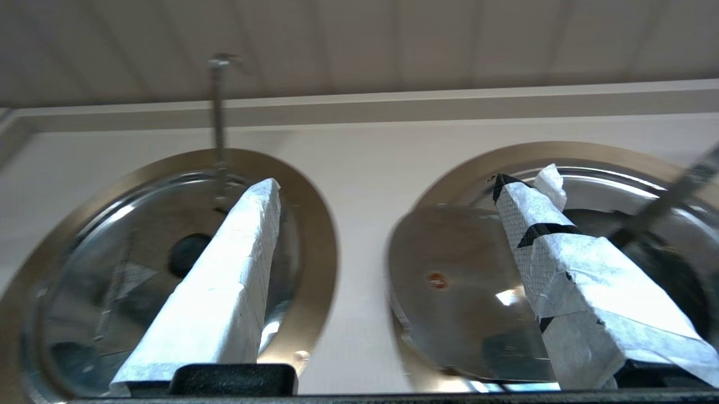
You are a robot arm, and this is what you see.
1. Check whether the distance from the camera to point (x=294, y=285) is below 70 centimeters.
Yes.
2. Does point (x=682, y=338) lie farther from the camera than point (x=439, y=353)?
No.
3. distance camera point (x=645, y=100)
33.7 centimeters.
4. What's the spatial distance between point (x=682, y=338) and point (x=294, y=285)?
25.1 centimeters.
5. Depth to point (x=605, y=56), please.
32.8 centimeters.
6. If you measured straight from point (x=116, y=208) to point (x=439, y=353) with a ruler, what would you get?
31.1 centimeters.
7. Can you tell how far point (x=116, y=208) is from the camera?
33.4 centimeters.
